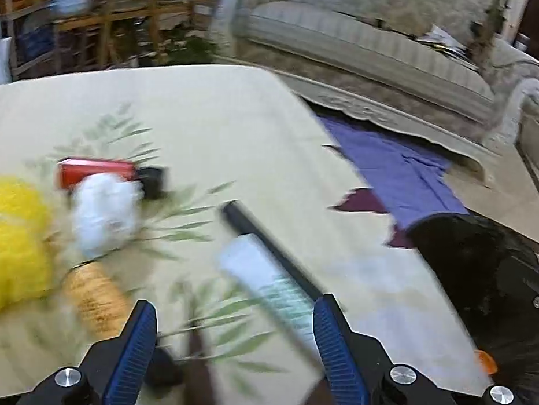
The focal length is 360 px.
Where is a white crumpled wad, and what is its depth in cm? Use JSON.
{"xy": [104, 212], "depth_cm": 17.0}
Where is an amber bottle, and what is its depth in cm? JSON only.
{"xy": [96, 302], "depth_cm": 14.5}
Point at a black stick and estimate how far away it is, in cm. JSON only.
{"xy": [269, 253], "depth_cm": 19.4}
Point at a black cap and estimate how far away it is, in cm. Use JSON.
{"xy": [152, 182], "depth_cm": 21.8}
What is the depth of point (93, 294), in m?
0.147
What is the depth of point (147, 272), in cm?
18.6
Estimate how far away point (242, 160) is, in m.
0.266
